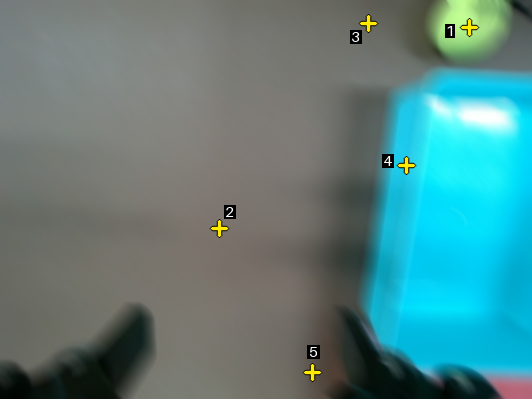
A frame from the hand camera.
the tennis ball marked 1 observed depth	32 centimetres
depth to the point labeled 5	47 centimetres
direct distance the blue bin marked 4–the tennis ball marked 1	15 centimetres
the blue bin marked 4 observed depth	34 centimetres
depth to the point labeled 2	41 centimetres
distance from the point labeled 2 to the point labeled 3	30 centimetres
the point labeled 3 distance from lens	36 centimetres
